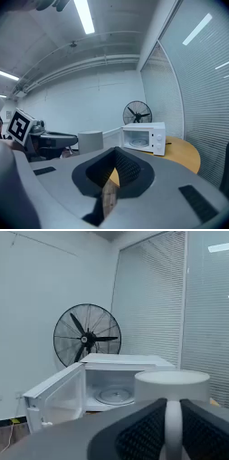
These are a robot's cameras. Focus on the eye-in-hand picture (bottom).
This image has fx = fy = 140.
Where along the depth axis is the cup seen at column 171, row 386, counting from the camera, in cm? ~11.2cm
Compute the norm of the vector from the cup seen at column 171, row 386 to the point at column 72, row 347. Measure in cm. ~159.7cm
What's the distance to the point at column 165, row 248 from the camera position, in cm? ~121.4cm
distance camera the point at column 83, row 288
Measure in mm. ~1854mm
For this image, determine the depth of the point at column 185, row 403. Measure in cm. ~9.6cm
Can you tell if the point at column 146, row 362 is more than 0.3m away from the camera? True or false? true
